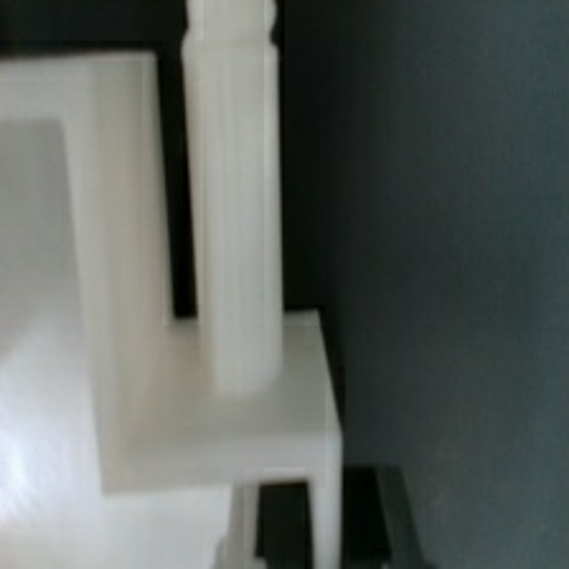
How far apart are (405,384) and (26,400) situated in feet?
0.268

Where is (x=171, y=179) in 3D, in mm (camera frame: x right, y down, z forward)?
(-23, -11, 78)

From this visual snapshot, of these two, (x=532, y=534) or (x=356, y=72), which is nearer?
(x=356, y=72)

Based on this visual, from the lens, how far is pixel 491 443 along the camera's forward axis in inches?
3.78

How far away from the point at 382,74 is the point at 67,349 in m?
0.071

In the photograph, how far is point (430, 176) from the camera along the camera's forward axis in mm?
84

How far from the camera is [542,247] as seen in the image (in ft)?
0.288

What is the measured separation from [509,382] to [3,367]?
110mm

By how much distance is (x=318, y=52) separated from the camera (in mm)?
79

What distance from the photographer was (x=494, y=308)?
0.090 meters

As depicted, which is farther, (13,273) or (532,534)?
(532,534)

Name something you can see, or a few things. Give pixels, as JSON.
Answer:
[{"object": "notched block", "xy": [242, 420]}]

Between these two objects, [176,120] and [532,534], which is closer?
[176,120]

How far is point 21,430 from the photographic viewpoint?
8.4 centimetres

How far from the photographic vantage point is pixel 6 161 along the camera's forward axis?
0.075 metres

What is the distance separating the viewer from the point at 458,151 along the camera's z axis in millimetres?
83

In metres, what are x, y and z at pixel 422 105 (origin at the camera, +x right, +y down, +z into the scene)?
(0.027, -0.020, 0.081)
